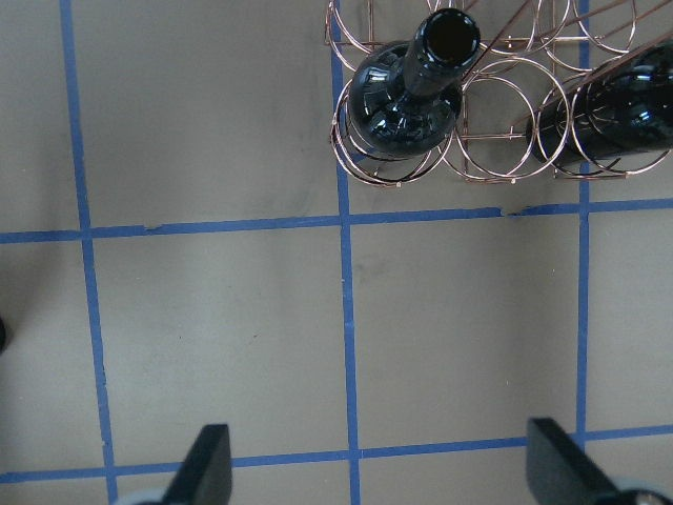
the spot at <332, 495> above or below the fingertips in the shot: Below
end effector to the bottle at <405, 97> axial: 12.5 centimeters
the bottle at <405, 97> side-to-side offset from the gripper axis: Right: 2.5 centimeters
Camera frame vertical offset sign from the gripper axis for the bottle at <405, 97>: Up
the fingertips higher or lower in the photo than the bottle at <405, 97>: Lower
